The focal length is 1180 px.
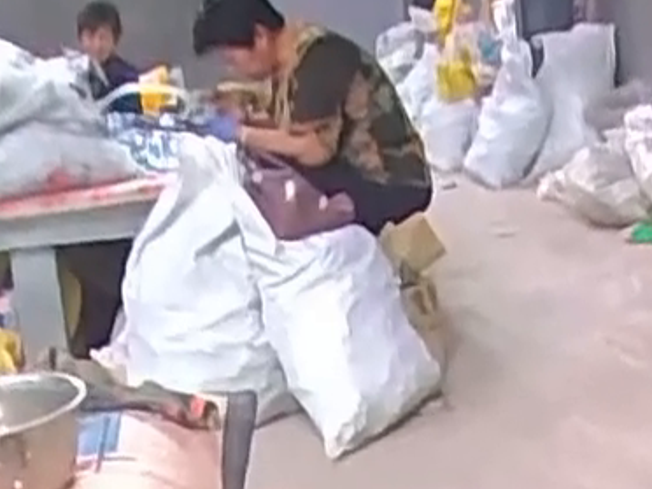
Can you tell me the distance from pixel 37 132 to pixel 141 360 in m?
0.578

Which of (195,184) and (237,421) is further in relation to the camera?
(195,184)

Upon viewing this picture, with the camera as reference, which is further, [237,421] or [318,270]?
[318,270]

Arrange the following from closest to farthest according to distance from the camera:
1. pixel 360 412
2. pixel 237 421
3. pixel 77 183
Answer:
pixel 237 421 → pixel 360 412 → pixel 77 183

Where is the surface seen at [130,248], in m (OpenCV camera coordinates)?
(-0.422, 0.008, 2.549)

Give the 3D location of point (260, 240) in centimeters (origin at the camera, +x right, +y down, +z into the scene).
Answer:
(-13.5, -0.7, 242.1)

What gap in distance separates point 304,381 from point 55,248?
0.624 meters

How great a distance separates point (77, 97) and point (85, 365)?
0.732 metres

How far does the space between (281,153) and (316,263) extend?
489mm

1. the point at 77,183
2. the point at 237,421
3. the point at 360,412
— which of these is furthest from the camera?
the point at 77,183

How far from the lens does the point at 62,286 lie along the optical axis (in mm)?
2507

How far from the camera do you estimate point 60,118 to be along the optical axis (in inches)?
109.08

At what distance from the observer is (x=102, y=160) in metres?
2.881

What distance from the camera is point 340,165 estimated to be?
2.913 metres

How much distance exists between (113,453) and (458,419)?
1624 millimetres

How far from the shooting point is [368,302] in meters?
2.466

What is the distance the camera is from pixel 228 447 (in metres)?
0.988

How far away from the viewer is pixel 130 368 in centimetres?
252.1

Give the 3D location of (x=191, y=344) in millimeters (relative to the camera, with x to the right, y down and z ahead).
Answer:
(-272, 202, 2390)

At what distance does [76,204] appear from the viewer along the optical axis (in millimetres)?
2703

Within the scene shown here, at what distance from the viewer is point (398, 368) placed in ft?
7.801

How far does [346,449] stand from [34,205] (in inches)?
35.72

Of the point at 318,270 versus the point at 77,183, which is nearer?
the point at 318,270
